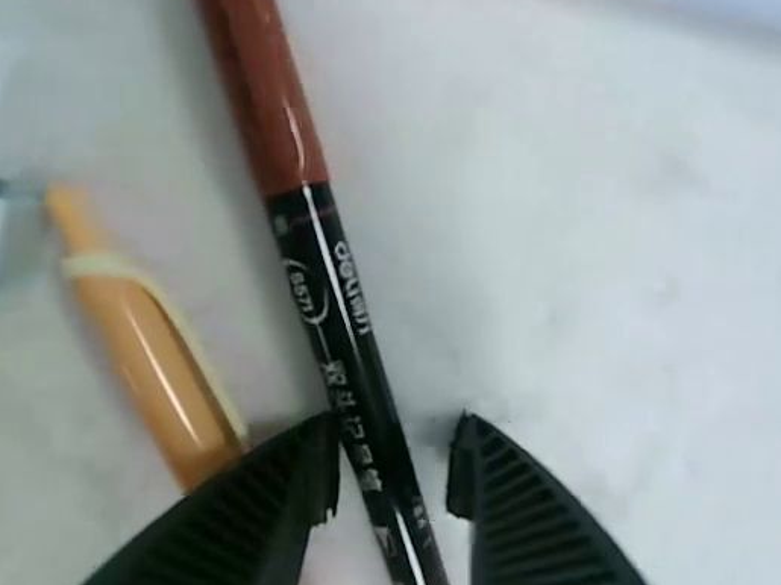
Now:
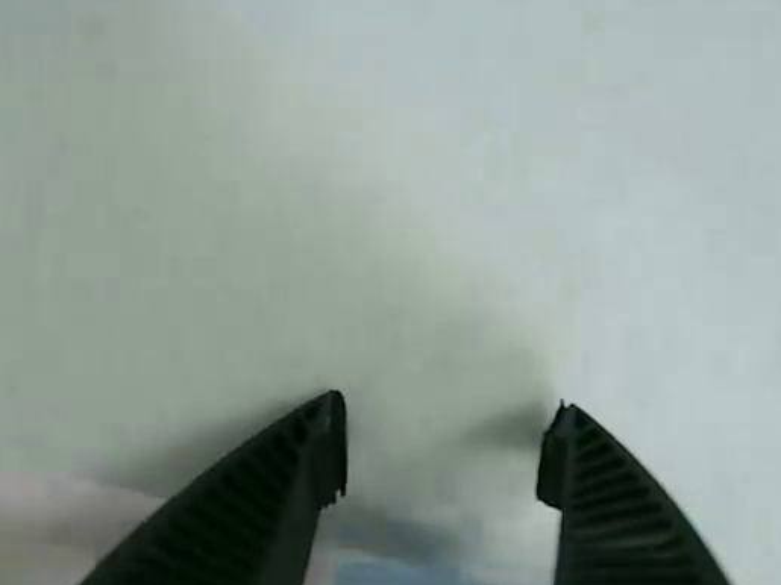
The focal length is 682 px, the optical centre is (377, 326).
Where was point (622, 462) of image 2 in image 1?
on the gripper
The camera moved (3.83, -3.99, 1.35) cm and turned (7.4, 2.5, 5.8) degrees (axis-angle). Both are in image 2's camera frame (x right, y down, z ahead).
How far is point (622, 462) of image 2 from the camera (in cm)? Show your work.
In image 1: it moves with the camera, so can't triangulate
Depth by eye ≈ 11.6 cm
